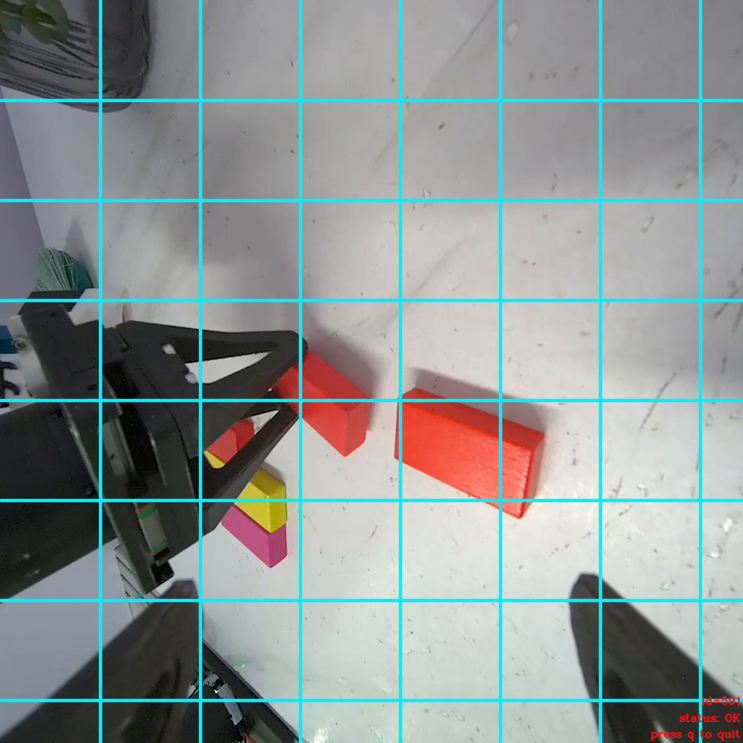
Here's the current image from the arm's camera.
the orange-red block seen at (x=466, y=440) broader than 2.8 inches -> no
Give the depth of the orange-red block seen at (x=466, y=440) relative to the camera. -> Roughly 6.3 inches from the viewpoint.
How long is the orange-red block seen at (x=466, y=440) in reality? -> Estimated 2.3 inches.
